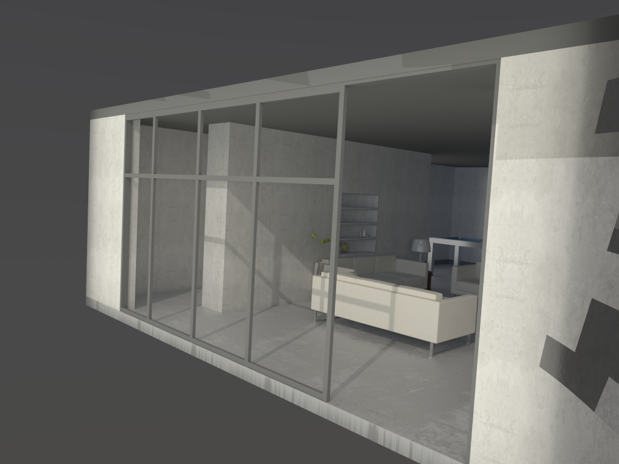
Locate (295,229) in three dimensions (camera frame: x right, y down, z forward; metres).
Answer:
(-0.21, -0.03, 7.88)

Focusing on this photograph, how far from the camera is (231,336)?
6.00 m

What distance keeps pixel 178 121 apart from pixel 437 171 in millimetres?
7857

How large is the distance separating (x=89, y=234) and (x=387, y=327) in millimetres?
4377

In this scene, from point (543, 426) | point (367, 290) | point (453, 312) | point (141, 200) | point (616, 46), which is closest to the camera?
point (616, 46)

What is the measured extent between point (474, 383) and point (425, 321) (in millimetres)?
2351

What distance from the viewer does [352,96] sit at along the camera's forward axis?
15.3ft

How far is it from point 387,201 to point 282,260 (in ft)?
8.33

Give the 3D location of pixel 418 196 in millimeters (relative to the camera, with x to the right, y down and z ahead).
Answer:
(2015, -657, 9957)

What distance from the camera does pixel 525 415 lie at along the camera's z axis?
308cm

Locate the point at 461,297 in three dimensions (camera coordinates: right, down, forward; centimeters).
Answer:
(167, 72, 587)

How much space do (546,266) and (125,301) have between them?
17.8 ft

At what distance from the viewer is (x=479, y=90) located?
4113 mm

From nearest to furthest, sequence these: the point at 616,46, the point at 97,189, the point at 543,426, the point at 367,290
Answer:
the point at 616,46, the point at 543,426, the point at 367,290, the point at 97,189

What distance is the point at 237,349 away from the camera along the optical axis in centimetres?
552

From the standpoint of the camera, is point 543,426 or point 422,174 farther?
point 422,174

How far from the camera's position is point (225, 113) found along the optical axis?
6115 mm

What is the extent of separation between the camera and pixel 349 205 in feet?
29.4

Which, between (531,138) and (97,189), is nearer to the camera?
(531,138)

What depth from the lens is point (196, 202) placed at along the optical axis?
5.57m

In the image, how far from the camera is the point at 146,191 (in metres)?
7.95

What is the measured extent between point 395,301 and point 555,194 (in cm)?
317

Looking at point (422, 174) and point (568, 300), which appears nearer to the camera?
point (568, 300)
